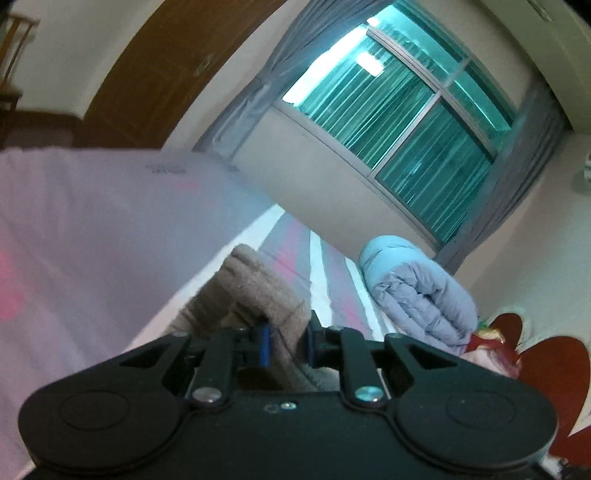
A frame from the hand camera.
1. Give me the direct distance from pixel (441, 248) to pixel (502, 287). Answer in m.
About 0.58 m apart.
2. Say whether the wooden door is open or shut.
Shut
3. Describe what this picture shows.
A tilted view of a bedroom, with a black gripper holding or touching a bunched grey-brown cloth over a bed, a rolled quilt beyond it, and a curtained window and wooden door behind.
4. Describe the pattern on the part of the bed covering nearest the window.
It has white stripes separating bands of grey and pinkish purple.
